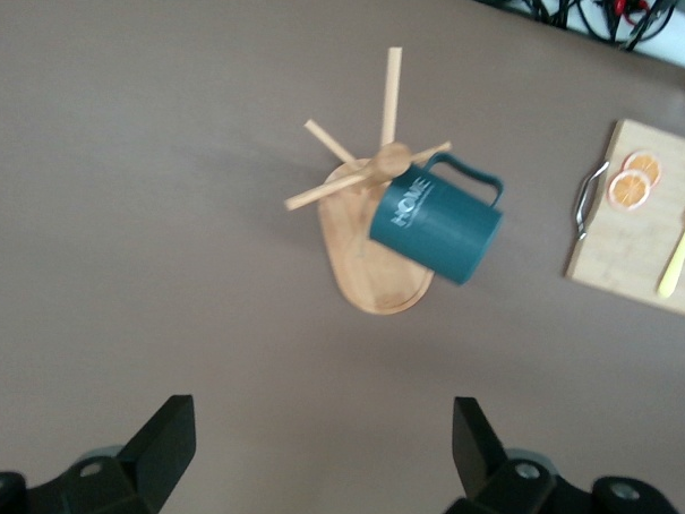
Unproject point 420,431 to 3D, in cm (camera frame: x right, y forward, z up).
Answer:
(11.7, 64.9, -26.0)

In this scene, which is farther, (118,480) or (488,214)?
(488,214)

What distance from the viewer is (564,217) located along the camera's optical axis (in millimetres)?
632

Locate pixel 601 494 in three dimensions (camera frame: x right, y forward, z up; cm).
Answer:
(5.6, 9.3, -5.2)

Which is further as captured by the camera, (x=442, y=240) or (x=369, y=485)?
(x=369, y=485)

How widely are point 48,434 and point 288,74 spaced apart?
1.965 feet

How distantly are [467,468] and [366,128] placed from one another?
0.531 metres

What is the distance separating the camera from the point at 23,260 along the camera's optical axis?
59.1 cm

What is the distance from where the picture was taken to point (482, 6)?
596mm

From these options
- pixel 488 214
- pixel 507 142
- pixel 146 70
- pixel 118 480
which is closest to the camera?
pixel 118 480

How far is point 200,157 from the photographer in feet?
1.946

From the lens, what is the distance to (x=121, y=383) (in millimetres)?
616

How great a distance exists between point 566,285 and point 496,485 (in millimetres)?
620

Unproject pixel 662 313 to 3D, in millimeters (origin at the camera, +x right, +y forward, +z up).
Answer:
(491, 656, -86)

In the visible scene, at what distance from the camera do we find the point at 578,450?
2.191 feet

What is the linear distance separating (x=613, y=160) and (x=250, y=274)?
53.7 cm

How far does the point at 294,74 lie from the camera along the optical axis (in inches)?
23.25

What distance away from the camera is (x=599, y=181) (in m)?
0.620

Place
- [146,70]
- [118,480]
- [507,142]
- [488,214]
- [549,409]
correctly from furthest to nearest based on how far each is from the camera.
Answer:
[549,409] > [507,142] > [146,70] > [488,214] > [118,480]

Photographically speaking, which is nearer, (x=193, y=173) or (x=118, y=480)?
(x=118, y=480)

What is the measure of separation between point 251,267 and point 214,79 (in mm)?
256

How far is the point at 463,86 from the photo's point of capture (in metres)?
0.606

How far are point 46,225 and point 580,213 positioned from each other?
0.742m
